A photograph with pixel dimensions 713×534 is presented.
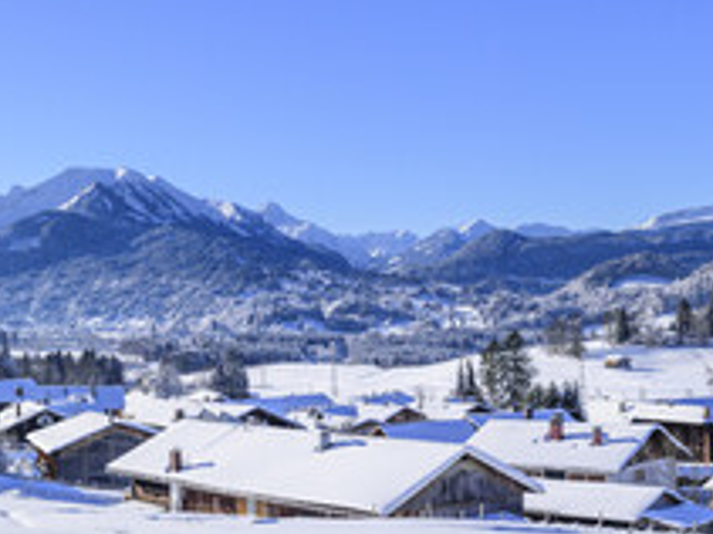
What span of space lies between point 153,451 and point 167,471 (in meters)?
4.46

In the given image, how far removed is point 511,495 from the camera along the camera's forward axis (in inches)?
1918

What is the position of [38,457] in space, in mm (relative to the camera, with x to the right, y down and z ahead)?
(-18129, 11329, 84791)

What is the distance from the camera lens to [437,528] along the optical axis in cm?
2597

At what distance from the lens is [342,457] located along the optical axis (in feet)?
160

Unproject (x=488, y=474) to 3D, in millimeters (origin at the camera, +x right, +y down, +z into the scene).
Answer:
(4743, 7460, 47703)

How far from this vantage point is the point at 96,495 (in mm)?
64699

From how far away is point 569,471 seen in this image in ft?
245

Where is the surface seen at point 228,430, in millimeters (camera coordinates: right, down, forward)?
(-5069, 6863, 58034)

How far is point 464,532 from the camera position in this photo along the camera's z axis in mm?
25148

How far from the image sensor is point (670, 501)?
53493mm

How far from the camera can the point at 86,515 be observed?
30.8 metres

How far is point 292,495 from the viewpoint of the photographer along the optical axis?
1833 inches
